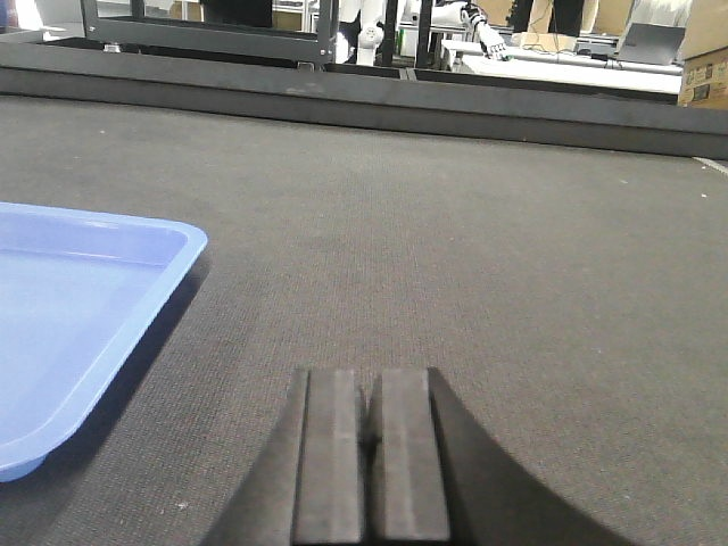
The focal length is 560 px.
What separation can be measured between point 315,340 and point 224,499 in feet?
0.424

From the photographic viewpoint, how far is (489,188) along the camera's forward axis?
0.706 m

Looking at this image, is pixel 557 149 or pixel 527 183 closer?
pixel 527 183

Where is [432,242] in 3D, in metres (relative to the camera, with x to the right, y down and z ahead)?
(0.067, -0.011, 0.540)

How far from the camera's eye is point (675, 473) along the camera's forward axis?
11.33 inches

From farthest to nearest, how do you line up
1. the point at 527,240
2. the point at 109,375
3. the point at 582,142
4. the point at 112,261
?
1. the point at 582,142
2. the point at 527,240
3. the point at 112,261
4. the point at 109,375

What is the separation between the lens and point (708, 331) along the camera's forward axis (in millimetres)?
423

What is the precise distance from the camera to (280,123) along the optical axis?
0.936 m

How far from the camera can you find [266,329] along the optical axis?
377 millimetres

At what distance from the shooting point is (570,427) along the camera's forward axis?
0.314 meters

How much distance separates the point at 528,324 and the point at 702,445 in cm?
13.3

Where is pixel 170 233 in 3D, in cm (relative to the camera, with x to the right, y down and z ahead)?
(-15.6, -1.7, 45.7)

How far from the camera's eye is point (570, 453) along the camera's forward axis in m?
0.300

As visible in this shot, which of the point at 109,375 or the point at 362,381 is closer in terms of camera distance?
the point at 109,375

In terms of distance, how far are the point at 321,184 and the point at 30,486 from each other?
18.31 inches

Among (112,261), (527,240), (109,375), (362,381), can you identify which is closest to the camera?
(109,375)

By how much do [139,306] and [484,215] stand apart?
1.275 ft

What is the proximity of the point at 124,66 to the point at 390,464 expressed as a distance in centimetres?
98.2

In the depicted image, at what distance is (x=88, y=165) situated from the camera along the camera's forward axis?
25.91 inches

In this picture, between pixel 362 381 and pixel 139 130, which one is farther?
pixel 139 130

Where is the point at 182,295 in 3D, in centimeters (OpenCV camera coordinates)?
(-13.6, 3.1, 42.4)

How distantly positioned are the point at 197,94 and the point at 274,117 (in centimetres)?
12.8

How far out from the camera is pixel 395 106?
92.5 cm
